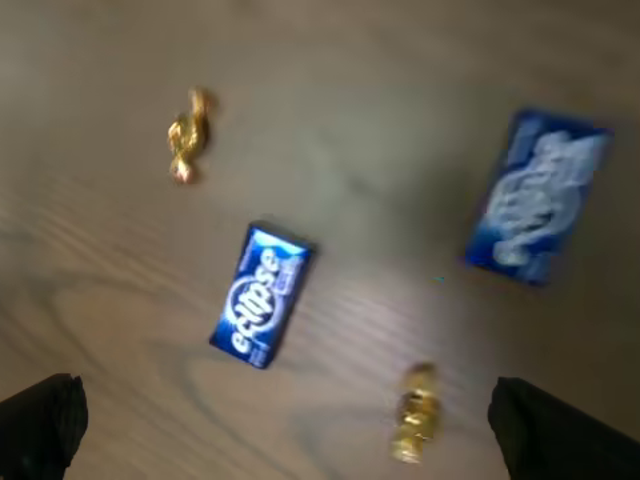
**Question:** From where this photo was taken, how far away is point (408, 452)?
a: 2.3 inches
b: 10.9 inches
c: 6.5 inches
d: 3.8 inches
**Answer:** b

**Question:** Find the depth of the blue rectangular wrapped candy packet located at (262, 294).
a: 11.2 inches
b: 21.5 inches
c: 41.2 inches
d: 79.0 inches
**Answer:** a

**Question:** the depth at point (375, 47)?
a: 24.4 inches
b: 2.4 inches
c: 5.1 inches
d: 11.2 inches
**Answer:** d

